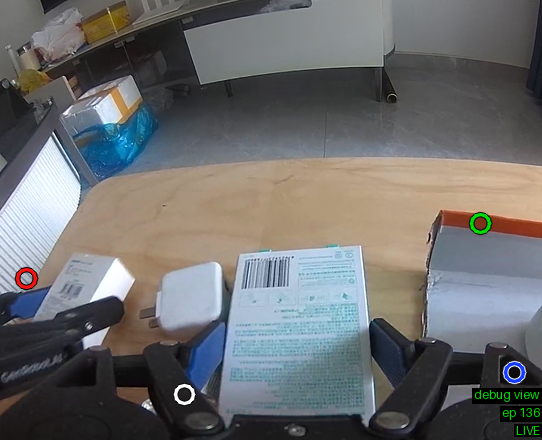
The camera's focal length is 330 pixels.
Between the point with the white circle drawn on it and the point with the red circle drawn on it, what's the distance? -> 0.528 meters
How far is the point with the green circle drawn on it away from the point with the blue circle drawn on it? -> 0.098 meters
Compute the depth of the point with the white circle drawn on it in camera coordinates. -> 0.064 meters
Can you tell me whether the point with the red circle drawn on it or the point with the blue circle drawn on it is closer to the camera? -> the point with the blue circle drawn on it
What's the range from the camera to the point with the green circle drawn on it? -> 0.142 meters
